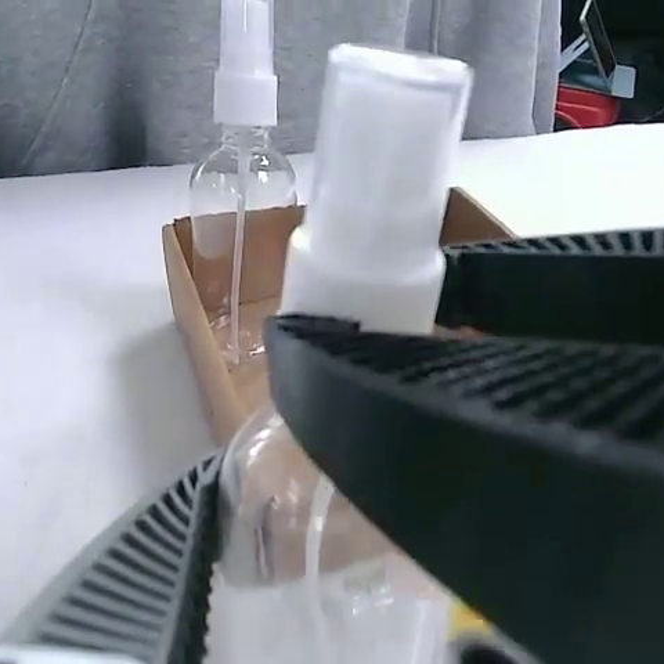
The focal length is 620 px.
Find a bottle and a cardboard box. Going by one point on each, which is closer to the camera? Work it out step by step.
Bottle: at (245, 176), depth ≈ 23.9 cm
Cardboard box: at (233, 393), depth ≈ 21.6 cm
Depths: 21.6 < 23.9
Closer to the camera: cardboard box
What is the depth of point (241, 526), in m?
0.10
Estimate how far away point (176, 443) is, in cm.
26.1
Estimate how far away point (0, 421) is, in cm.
27.0
